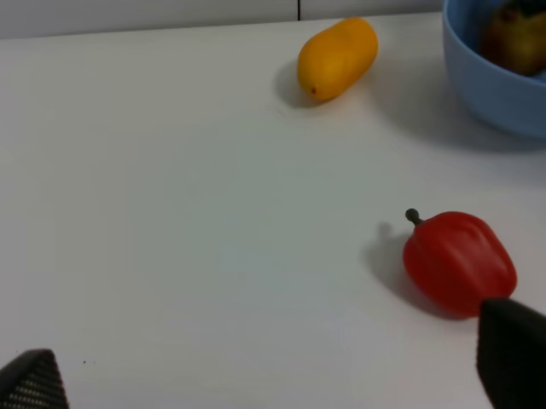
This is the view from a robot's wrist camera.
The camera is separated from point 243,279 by 42 cm.
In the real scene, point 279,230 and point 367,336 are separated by 12 cm, point to point.
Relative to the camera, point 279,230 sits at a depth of 45 cm.
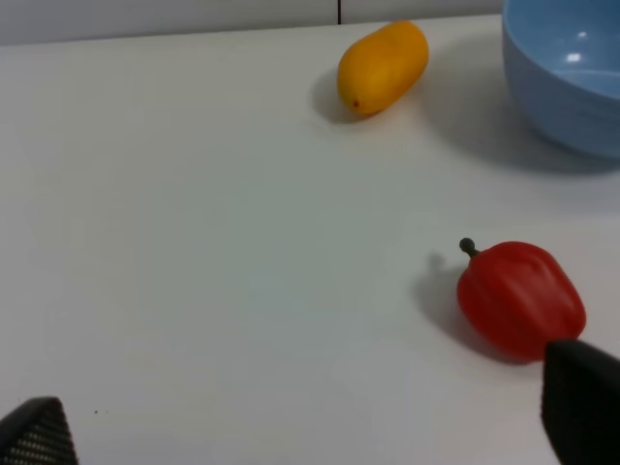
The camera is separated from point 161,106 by 57 cm.
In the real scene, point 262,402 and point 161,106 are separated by 32 cm, point to point.
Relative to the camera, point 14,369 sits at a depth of 40 cm.
